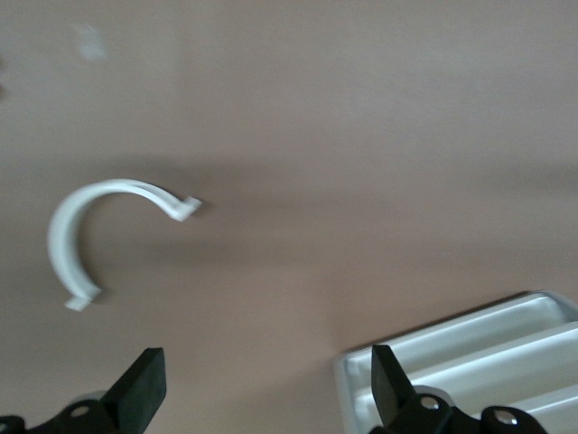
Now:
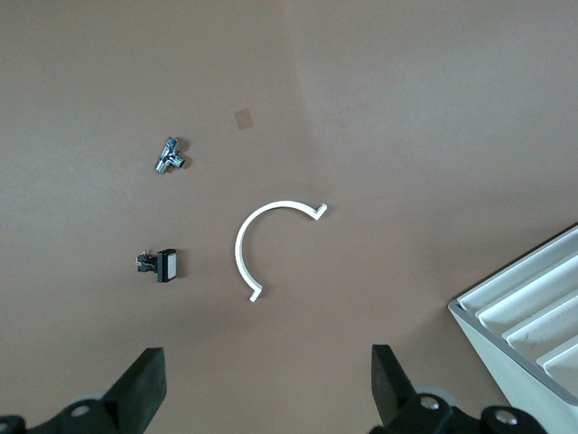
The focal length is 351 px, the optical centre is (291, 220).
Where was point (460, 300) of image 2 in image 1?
[350, 356]
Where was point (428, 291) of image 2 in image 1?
[318, 337]
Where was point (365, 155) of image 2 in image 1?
[268, 140]
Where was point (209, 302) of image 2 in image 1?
[19, 295]
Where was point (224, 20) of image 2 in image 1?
out of view
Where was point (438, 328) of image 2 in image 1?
[321, 381]
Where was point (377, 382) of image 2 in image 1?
on the gripper
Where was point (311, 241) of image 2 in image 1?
[171, 244]
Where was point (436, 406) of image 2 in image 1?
on the gripper
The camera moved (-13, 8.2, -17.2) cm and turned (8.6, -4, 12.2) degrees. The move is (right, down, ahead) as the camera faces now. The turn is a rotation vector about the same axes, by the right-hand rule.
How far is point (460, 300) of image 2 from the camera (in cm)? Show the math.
Match in image 1: (350, 356)
Lens distortion: small
Corrected for the turn = (350, 356) rotated by (-8.6, 4, -12.2) degrees = (417, 403)
Shift in y = 403 − 300 = 103 px
Pixels from centre = 403 − 220 = 183 px
Depth = (focal length × move down − pixels from centre × move ahead) / shift = (351 × 8.2 − 183 × (-17.2)) / 103 = (2878.2 − (-3147.6)) / 103 = 6025.8 / 103 = 58.5 cm
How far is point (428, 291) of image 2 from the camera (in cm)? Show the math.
Match in image 1: (318, 337)
Lens distortion: small
Corrected for the turn = (318, 337) rotated by (-8.6, 4, -12.2) degrees = (377, 388)
Shift in y = 388 − 291 = 97 px
Pixels from centre = 388 − 220 = 168 px
Depth = (focal length × move down − pixels from centre × move ahead) / shift = (351 × 8.2 − 168 × (-17.2)) / 97 = (2878.2 − (-2889.6)) / 97 = 5767.8 / 97 = 59.5 cm
